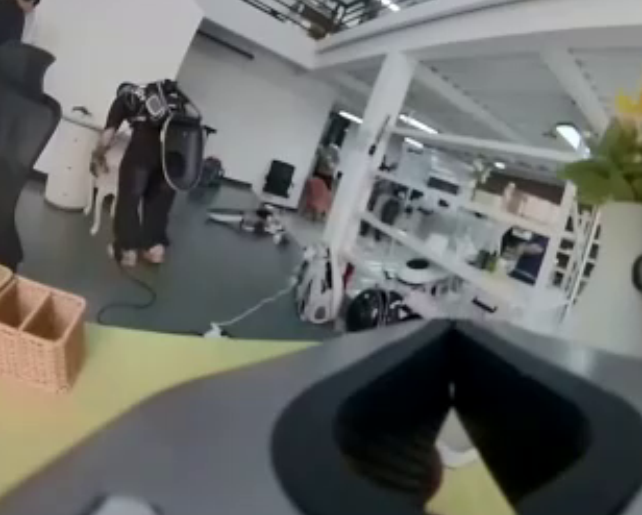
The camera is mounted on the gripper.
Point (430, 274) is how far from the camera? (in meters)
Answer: 2.27 m
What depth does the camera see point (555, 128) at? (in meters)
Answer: 2.50 m
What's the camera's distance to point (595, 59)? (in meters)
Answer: 1.51 m
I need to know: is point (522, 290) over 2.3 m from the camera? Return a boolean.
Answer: False
